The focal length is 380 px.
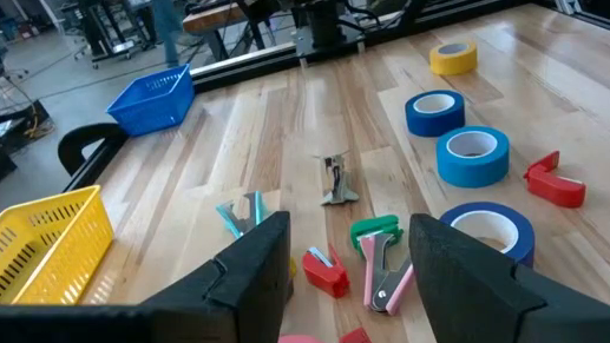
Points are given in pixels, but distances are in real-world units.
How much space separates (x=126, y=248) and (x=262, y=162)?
0.561ft

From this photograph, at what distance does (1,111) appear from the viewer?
3.710m

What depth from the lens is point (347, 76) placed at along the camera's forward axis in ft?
2.002

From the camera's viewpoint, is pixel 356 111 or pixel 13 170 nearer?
pixel 356 111

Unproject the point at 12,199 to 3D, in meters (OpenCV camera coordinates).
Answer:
(-2.014, 0.195, 2.674)

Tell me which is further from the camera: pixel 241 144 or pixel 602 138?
pixel 241 144

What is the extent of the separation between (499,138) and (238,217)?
0.250m

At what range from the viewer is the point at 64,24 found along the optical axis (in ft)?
15.310

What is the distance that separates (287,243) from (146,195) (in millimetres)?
420

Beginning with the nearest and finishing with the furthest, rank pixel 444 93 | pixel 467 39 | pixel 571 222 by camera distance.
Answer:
pixel 571 222 → pixel 444 93 → pixel 467 39

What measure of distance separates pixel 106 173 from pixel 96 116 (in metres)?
3.351

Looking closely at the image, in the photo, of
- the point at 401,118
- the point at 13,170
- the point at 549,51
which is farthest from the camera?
the point at 13,170

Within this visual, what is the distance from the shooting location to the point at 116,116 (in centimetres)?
59.0

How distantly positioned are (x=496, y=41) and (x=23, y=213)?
25.42 inches

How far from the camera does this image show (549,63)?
464mm

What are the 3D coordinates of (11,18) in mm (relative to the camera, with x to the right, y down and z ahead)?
(-3510, -1835, 4637)

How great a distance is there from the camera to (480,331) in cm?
6.9

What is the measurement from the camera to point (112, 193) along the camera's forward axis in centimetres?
49.8

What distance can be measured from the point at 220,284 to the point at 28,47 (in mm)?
5976

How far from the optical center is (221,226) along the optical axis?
0.377 metres

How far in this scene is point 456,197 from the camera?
0.318m

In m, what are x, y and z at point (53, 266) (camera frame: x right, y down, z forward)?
(-0.203, 0.077, 0.313)

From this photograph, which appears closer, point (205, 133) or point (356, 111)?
point (356, 111)
